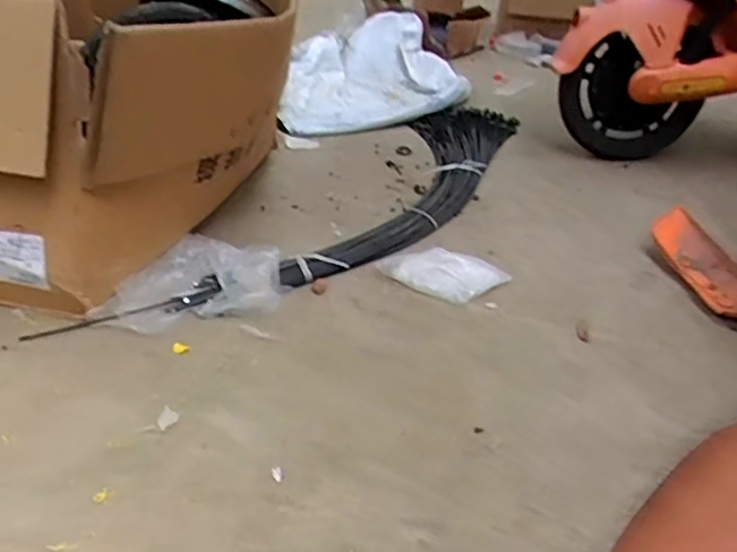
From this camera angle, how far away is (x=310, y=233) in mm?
1453

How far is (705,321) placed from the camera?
1202 mm

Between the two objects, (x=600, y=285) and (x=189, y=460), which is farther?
(x=600, y=285)

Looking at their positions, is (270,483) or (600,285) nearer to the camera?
(270,483)

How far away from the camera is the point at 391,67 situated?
2.227m

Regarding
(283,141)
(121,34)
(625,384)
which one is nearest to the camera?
(121,34)

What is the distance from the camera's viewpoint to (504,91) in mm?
2414

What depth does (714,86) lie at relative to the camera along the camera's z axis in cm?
168.9

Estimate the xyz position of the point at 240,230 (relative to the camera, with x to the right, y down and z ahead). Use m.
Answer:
(-0.293, -0.105, 1.486)

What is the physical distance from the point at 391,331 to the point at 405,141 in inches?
33.35

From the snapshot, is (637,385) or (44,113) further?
(637,385)

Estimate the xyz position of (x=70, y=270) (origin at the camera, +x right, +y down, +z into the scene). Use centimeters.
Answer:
(-47.9, -0.8, 104.4)

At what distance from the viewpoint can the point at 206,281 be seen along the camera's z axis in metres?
1.156

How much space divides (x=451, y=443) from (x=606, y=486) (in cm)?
21.3

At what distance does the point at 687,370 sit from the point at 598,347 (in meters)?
0.144

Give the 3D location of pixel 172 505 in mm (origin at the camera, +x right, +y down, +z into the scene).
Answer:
(-241, 282, 798)

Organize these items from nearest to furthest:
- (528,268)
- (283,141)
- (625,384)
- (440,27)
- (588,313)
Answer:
1. (625,384)
2. (588,313)
3. (528,268)
4. (283,141)
5. (440,27)

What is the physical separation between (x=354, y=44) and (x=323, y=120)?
56.9cm

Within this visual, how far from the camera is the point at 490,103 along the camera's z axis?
230.4 cm

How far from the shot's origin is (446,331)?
3.735ft

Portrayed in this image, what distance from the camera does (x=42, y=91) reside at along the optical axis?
34.67 inches

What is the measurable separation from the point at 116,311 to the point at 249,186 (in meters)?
0.518

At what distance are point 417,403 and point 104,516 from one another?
454mm
